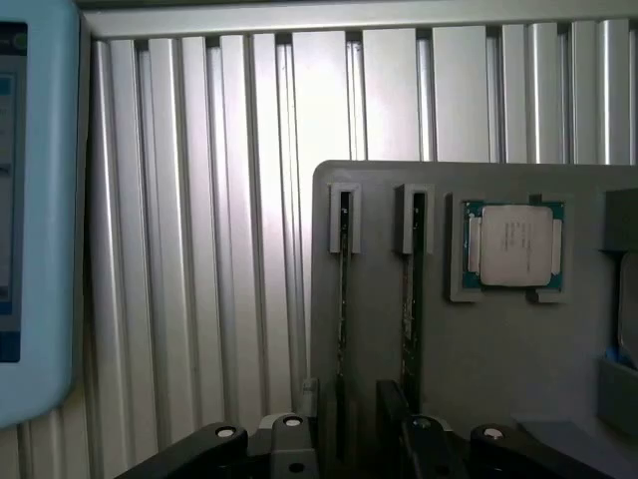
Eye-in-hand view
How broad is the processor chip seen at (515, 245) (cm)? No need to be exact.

Somewhere near 4 cm.

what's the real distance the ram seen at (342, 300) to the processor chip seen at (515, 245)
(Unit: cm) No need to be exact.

Approximately 9 cm.

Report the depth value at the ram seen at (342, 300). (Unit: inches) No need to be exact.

Approximately 8 in.

